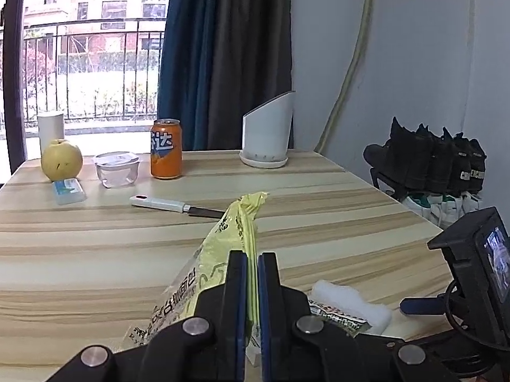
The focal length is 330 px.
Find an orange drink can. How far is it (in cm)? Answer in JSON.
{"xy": [165, 149], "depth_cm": 59.8}
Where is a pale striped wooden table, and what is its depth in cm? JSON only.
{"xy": [51, 275], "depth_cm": 31.6}
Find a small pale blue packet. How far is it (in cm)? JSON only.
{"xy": [69, 190], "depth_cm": 49.3}
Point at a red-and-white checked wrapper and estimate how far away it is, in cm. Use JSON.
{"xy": [339, 313], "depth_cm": 27.9}
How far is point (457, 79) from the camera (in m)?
1.074
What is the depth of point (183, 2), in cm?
118.3
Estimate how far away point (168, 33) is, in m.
1.228
